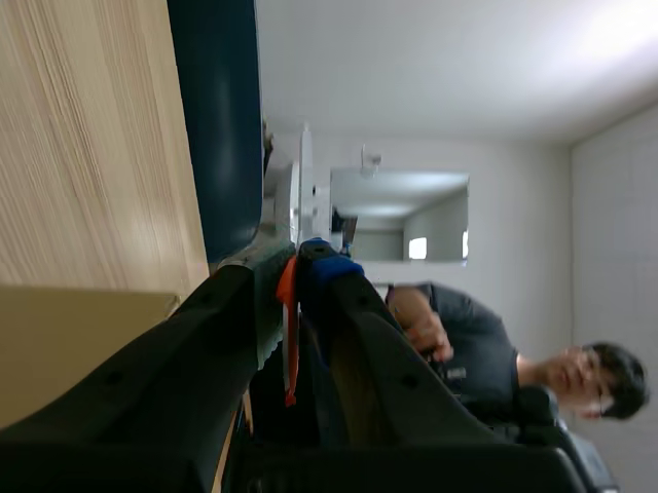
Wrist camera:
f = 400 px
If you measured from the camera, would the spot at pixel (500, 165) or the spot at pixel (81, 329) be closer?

spot at pixel (81, 329)

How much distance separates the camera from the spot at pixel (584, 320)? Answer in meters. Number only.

2.53

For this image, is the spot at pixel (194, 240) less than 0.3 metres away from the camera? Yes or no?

No

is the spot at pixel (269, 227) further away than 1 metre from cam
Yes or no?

Yes

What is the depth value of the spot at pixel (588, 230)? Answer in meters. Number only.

2.51

